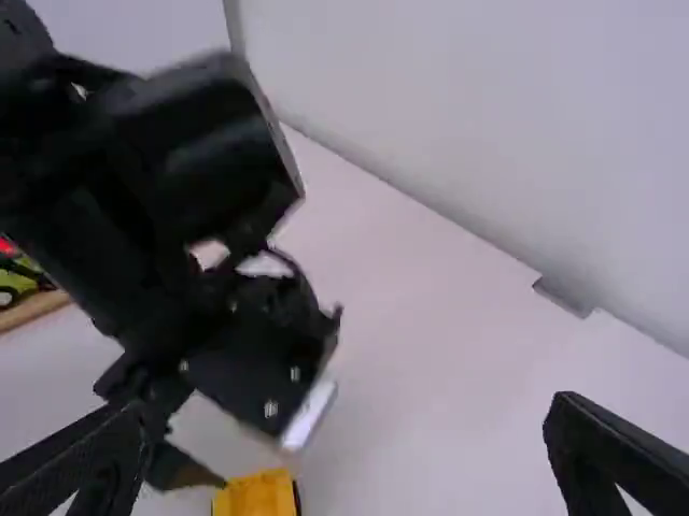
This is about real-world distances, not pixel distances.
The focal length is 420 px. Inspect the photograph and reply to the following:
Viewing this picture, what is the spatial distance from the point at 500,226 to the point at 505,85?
0.175 meters

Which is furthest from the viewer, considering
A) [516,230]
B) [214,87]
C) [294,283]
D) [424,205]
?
[424,205]

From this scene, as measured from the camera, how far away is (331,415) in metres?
0.370

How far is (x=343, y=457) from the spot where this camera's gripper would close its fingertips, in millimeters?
277

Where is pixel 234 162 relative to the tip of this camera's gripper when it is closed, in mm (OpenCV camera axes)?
(-44, -74, 69)

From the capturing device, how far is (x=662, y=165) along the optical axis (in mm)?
383

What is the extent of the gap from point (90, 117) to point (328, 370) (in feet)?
1.002

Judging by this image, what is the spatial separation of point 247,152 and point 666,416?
0.421 metres

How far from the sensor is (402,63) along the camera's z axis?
56.4cm

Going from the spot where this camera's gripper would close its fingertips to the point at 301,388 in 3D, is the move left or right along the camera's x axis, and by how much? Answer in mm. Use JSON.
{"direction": "left", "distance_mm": 21}

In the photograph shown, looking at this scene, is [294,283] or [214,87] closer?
[214,87]

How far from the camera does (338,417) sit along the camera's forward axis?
1.207 ft

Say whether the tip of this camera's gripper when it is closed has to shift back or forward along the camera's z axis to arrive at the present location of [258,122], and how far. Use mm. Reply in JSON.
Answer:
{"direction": "forward", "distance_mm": 65}

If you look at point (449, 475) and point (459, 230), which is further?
point (459, 230)

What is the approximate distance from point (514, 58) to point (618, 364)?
331 mm

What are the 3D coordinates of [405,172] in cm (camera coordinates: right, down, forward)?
(9.1, -13.9, 64.8)

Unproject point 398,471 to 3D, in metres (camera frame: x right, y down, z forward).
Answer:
(0.042, 0.166, 0.333)

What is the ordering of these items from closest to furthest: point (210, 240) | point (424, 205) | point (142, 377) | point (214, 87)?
point (214, 87), point (210, 240), point (142, 377), point (424, 205)

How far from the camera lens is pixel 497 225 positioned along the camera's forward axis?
0.554 m

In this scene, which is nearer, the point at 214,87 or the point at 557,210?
the point at 214,87

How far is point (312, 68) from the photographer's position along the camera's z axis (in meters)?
0.713

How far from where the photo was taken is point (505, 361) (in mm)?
411

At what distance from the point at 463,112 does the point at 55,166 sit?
474 mm

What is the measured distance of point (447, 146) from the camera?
1.853 feet

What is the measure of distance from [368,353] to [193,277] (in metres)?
0.244

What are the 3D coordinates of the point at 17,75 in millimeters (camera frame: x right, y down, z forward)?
(-112, -64, 143)

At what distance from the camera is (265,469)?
1.098 feet
